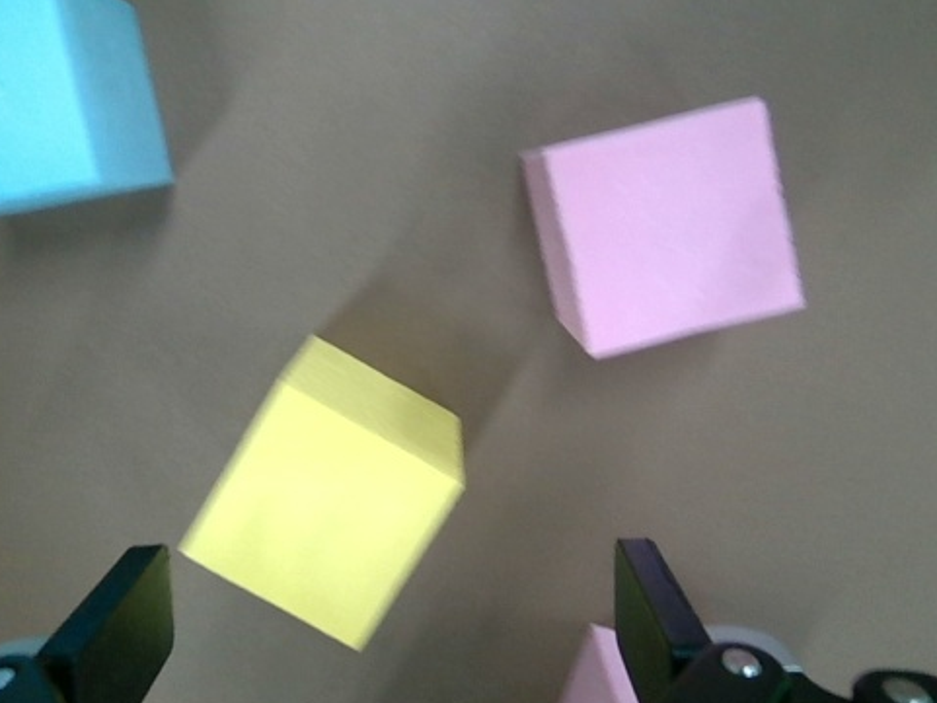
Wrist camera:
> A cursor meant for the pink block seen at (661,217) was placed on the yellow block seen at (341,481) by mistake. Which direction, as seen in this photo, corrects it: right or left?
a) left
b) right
b
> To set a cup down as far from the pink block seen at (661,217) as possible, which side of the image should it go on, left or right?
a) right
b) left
b
